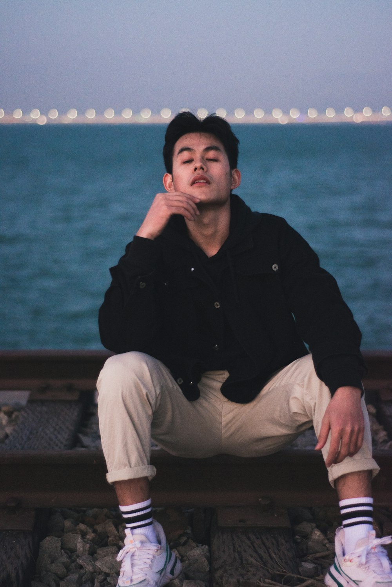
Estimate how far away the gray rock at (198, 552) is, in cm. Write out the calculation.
Opposite edges: (185, 556), (209, 554)
Actual size ≈ 10.3 cm
Size in pixels = sqrt((209 - 185)^2 + (556 - 554)^2) = 24 px
Focal length ≈ 630 px
Distance = focal length * actual size / size in pixels = 630 * 10.3 / 24 = 270.4 cm
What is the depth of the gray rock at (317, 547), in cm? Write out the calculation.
Opposite edges: (306, 549), (326, 547)
Actual size ≈ 8.5 cm
Size in pixels = sqrt((326 - 306)^2 + (549 - 547)^2) = 20 px
Distance = focal length * actual size / size in pixels = 630 * 8.5 / 20 = 267.8 cm
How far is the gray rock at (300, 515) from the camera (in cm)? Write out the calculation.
Opposite edges: (289, 516), (312, 516)
Actual size ≈ 11.0 cm
Size in pixels = 312 - 289 = 23 px
Distance = focal length * actual size / size in pixels = 630 * 11.0 / 23 = 301.3 cm
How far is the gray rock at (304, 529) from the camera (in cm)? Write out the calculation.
Opposite edges: (294, 528), (315, 528)
Actual size ≈ 9.2 cm
Size in pixels = 315 - 294 = 21 px
Distance = focal length * actual size / size in pixels = 630 * 9.2 / 21 = 276.0 cm
